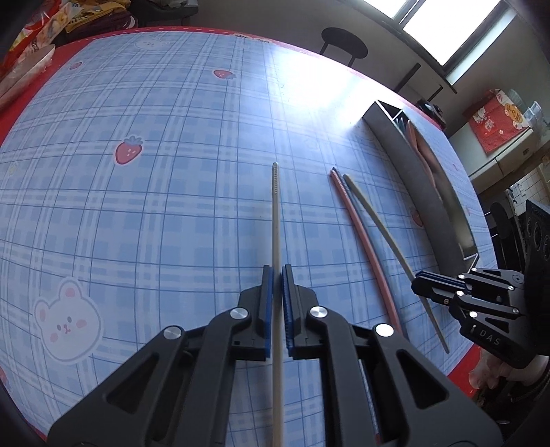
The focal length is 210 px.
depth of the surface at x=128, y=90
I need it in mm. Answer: around 157 mm
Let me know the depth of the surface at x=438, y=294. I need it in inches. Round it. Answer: around 5 in
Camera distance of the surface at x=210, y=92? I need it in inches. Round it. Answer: around 8 in
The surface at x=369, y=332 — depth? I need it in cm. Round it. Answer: around 7 cm
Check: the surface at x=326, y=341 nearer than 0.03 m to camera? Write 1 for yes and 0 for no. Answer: 0
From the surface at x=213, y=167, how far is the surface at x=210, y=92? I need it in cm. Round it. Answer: around 11 cm
